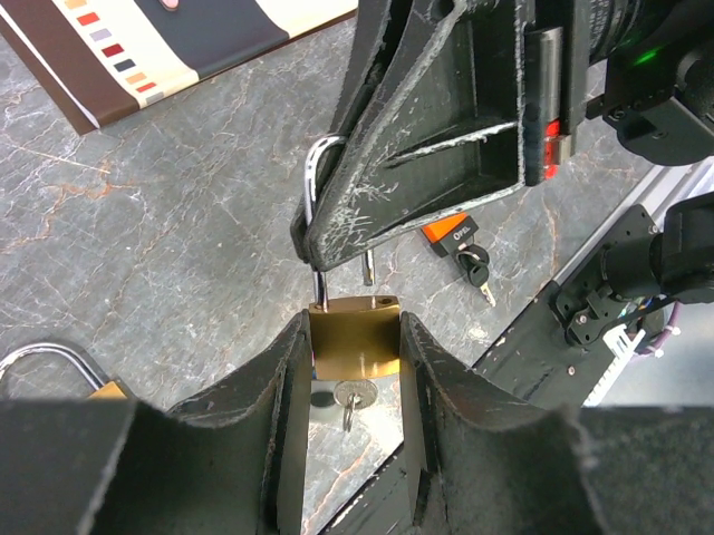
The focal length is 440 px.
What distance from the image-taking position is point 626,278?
44.3 centimetres

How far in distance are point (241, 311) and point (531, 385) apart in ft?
0.926

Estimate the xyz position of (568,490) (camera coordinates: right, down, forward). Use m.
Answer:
(0.014, 0.015, 0.030)

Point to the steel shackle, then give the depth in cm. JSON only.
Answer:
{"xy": [311, 167], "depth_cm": 13.6}

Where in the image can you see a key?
(355, 392)

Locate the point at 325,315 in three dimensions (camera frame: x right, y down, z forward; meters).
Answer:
(-0.012, 0.015, 0.138)

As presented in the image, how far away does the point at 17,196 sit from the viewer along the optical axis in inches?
11.39

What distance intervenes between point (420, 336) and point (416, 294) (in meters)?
0.276

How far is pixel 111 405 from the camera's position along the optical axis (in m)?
0.035

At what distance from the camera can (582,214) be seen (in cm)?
49.4

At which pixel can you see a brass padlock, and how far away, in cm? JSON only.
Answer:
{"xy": [357, 354], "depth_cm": 10.4}

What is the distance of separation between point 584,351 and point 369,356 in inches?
16.62

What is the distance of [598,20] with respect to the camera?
6.16 inches

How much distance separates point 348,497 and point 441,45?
117 mm

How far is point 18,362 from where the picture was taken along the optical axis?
275 mm

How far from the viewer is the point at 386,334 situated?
141mm

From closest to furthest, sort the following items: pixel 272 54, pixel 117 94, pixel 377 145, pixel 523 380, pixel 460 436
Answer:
1. pixel 460 436
2. pixel 377 145
3. pixel 117 94
4. pixel 272 54
5. pixel 523 380

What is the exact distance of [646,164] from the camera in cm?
55.6

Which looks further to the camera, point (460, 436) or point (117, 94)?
point (117, 94)

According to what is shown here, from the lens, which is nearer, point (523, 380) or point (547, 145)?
point (547, 145)
